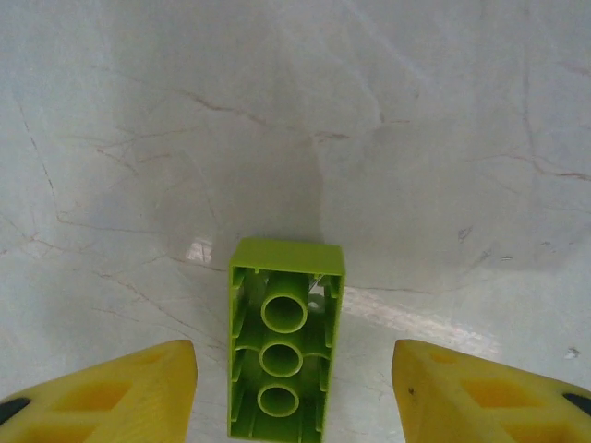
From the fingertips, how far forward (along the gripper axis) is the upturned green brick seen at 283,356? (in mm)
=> 16 millimeters
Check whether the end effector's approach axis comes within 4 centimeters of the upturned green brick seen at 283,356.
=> Yep
